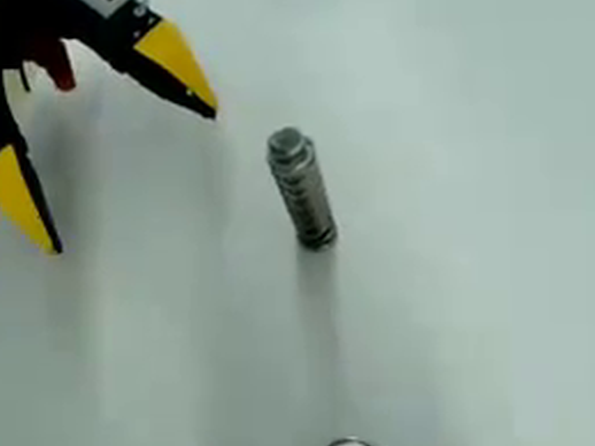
[request] camera-to-spot at pixel x=584, y=35 minus camera-to-spot at pixel x=359, y=244? Reply in plain English.
[reply] It's 4.4 cm deeper.
[request] Okay, the spot at pixel x=315, y=44 versus the spot at pixel x=396, y=272: which one's closer to the camera? Reply in plain English.
[reply] Pretty sure it's the spot at pixel x=396, y=272.
[request] How far back from the lens is the spot at pixel x=426, y=226? Reply in plain English.
[reply] The spot at pixel x=426, y=226 sits about 18.8 cm away.
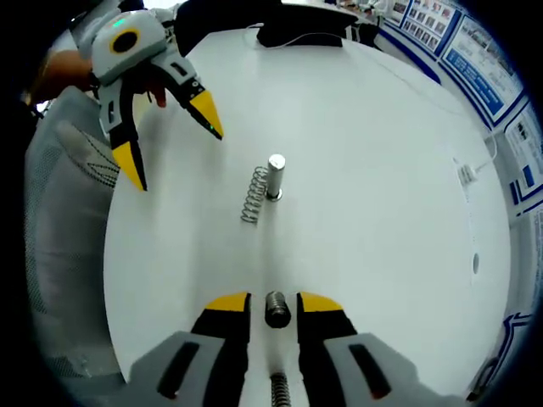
[request] camera-to-spot at pixel x=247, y=94 minus camera-to-spot at pixel x=246, y=225? Reply in plain English.
[reply] It's 5.4 cm deeper.
[request] How far back from the lens is the spot at pixel x=189, y=292? Reply in plain English.
[reply] The spot at pixel x=189, y=292 sits about 14.1 cm away.
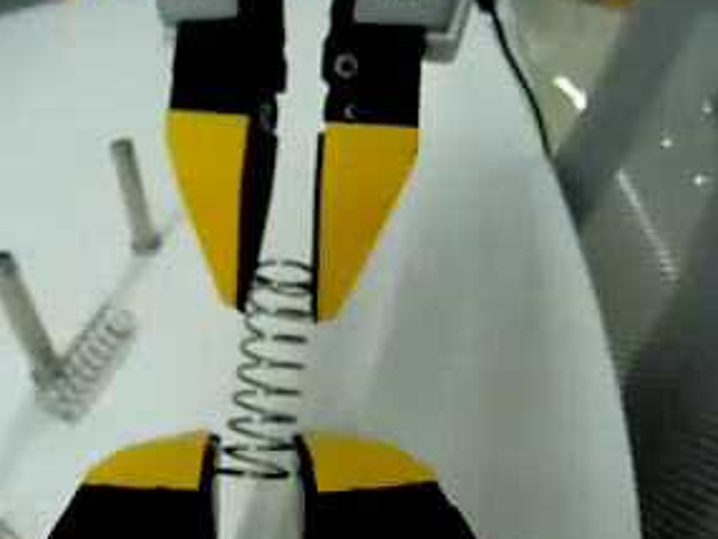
[request] How far back from the lens is the spot at pixel x=197, y=321? Reply in plain English.
[reply] The spot at pixel x=197, y=321 sits about 21.6 cm away.
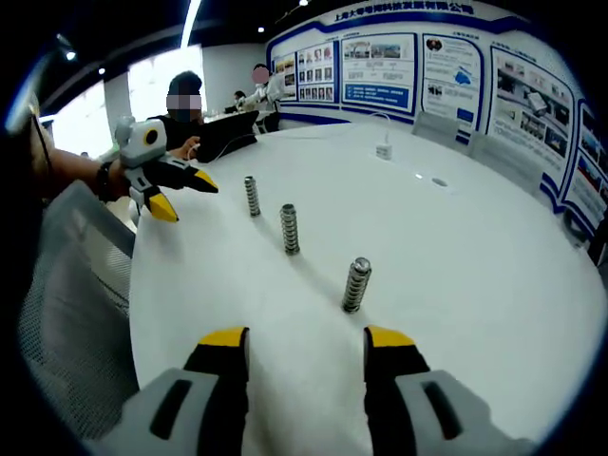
[request] How far back from the lens is the spot at pixel x=175, y=318? Reply in plain English.
[reply] The spot at pixel x=175, y=318 sits about 15.2 cm away.
